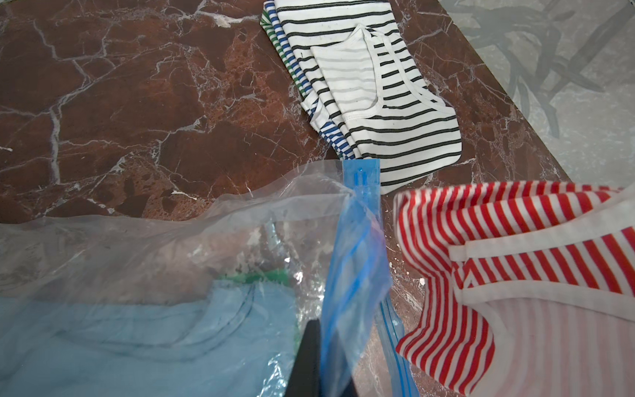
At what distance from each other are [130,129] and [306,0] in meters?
0.289

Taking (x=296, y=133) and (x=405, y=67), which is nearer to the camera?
(x=296, y=133)

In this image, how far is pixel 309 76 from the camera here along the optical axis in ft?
1.126

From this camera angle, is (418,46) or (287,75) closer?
(287,75)

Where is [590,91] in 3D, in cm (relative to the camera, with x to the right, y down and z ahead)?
(50.6, -18.6, 45.0)

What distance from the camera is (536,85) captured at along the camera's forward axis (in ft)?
1.648

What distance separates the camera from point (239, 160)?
0.314 metres

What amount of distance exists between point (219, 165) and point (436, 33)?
48.2cm

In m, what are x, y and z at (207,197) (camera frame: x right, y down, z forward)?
(-0.129, -0.002, 0.293)

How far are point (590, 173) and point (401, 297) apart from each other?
1.709 ft

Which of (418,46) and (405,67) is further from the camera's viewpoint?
(418,46)

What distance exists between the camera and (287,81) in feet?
1.177

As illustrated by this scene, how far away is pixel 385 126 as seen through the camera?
354mm

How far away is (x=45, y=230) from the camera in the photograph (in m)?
0.241

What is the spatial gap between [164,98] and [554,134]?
728 millimetres

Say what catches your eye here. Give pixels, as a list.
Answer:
- zip strip (354, 264)

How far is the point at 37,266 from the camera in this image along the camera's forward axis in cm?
22.8

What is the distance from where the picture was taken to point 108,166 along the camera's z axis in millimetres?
272
